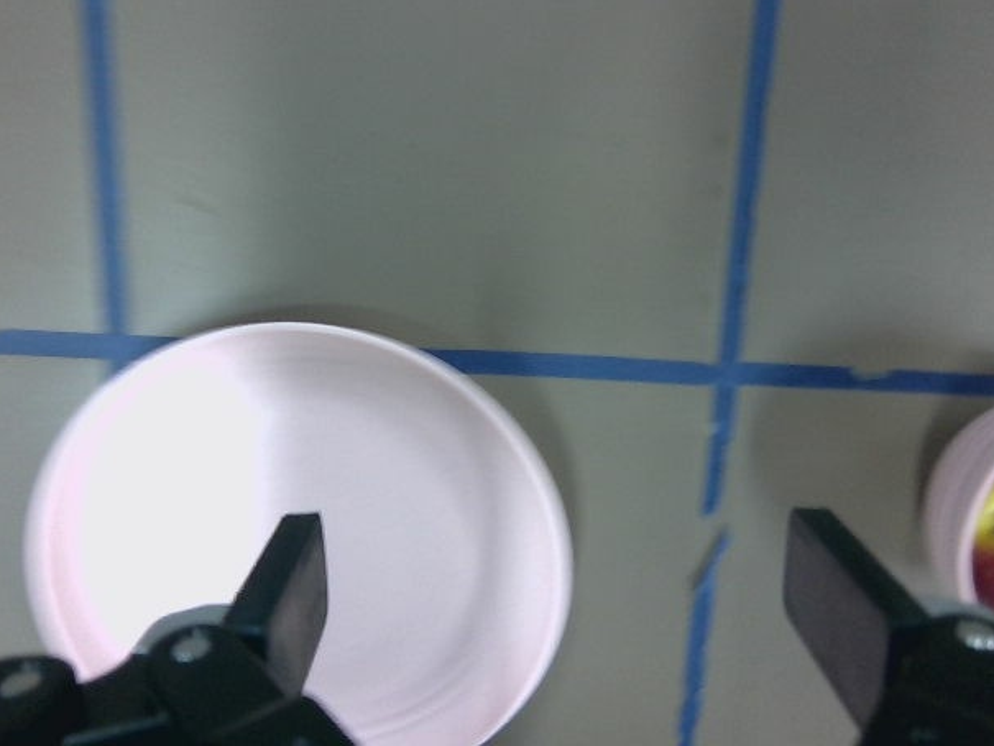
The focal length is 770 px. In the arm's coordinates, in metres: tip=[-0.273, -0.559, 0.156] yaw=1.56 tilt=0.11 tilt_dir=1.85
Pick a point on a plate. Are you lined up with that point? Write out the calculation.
Plate: at (242, 426)
Spot straight below the gripper: (496, 379)
Gap right in the picture ≈ -0.100 m
Gap up in the picture ≈ -0.015 m
Picture right, in the arm's axes = (cos(yaw), sin(yaw)) = (cos(1.56), sin(1.56)) = (0.011, 1.000)
Picture up, in the arm's axes = (-sin(yaw), cos(yaw)) = (-1.000, 0.011)
Move = gap right * picture right + gap up * picture up = -0.100 * (0.011, 1.000) + (-0.015) * (-1.000, 0.011) = (0.014, -0.100) m
Goal = tip + move = (-0.273, -0.559) + (0.014, -0.100) = (-0.259, -0.659) m
Distance to move = sqrt(0.014^2 + (-0.100)^2) = 0.101 m
Lined up (within 0.02 m)? 0.101 >= 0.02, so no
